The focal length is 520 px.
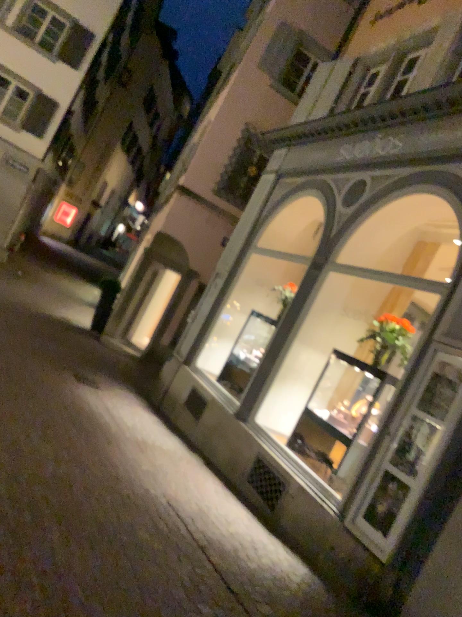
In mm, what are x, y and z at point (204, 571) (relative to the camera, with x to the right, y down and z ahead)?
(-159, 1651, 3180)

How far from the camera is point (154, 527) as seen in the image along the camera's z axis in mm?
3469

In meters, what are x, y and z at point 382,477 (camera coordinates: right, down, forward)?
(1.16, 1.34, 3.96)

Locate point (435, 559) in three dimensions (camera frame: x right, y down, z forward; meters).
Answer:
(1.36, 1.70, 3.42)

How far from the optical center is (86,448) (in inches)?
176

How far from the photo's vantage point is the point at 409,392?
4059 mm

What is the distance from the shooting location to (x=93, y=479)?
382 cm

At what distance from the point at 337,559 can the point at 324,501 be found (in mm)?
539

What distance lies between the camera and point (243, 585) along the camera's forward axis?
3203mm

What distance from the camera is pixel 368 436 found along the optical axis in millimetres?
4543

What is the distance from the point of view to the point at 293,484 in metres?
4.73

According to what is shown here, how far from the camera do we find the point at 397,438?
396 cm

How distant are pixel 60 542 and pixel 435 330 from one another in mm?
3040

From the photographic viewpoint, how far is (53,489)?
3328 millimetres
